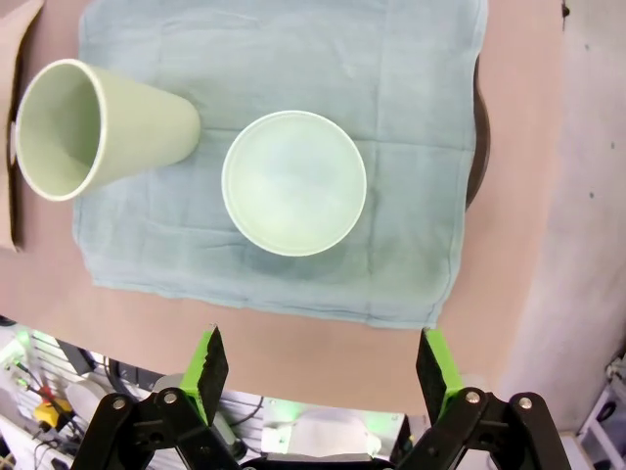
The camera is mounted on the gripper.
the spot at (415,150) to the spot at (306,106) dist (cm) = 10.4
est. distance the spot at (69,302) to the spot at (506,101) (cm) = 57.0
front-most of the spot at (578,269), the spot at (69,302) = spot at (69,302)
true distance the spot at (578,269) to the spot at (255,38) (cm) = 151.6
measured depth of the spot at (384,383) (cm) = 38.0
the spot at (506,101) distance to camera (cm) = 28.6
